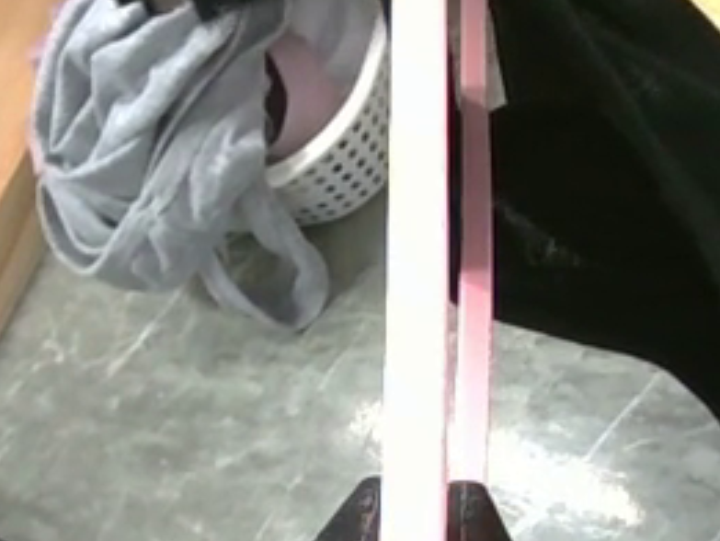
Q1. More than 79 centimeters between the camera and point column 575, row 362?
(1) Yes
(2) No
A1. 2

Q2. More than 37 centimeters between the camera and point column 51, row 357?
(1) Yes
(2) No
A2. 1

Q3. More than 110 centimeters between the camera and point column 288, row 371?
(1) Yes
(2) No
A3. 2

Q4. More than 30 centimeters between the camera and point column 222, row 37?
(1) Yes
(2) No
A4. 1

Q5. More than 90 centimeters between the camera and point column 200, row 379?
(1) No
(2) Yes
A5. 1

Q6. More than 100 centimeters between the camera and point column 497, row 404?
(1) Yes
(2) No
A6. 2

